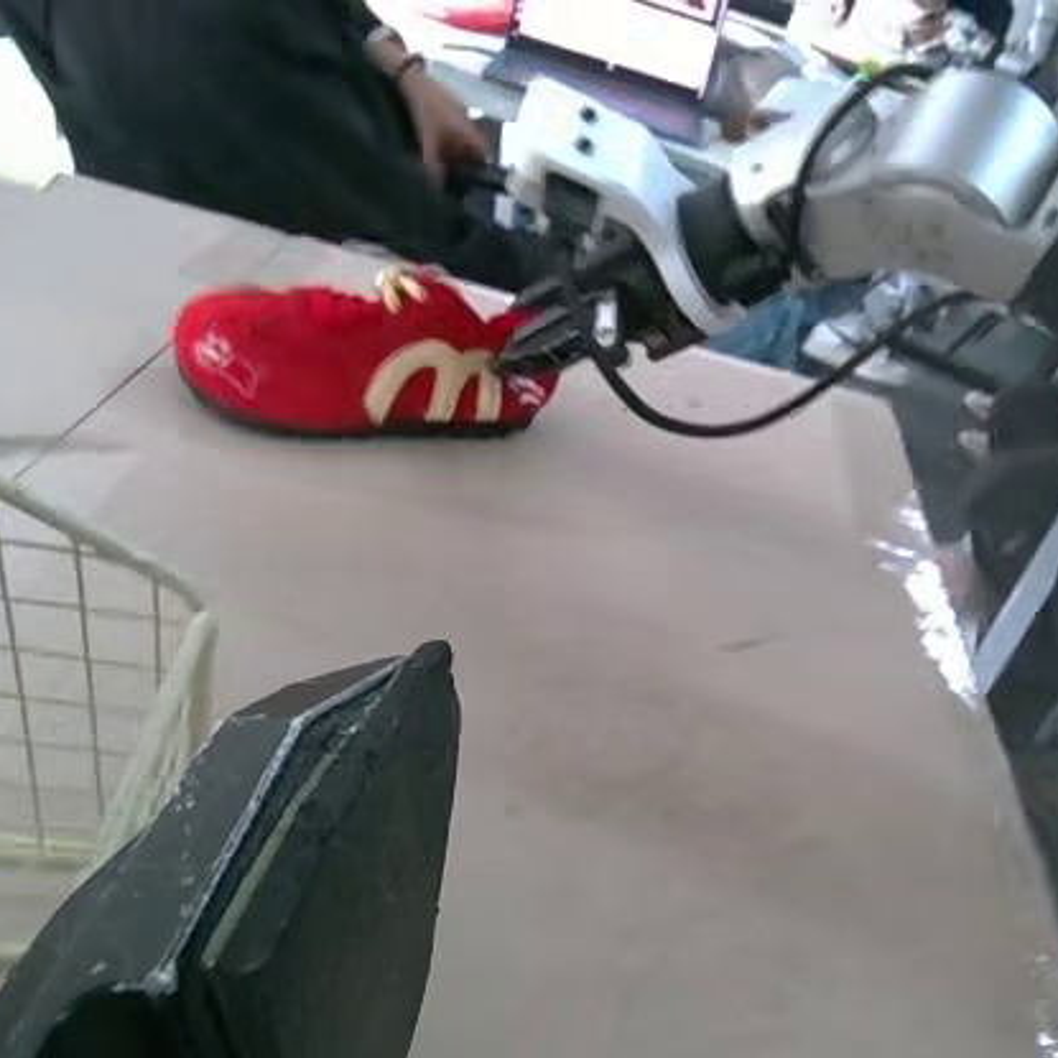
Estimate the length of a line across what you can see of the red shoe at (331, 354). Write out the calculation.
Real span: about 13.0 cm
Opposite edges: (177, 357), (495, 352)
Apparent span = sqrt((495 - 177)^2 + (357 - 352)^2) = 318 px
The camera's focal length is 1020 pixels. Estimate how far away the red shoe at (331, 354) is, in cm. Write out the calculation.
Distance = focal length * real span / apparent span = 1020 * 13.0 / 318 = 41.7 cm
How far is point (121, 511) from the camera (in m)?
0.360
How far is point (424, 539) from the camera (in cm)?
39.5
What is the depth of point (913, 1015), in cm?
27.3
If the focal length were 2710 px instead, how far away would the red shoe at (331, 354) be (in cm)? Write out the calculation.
Distance = focal length * real span / apparent span = 2710 * 13.0 / 318 = 110.8 cm
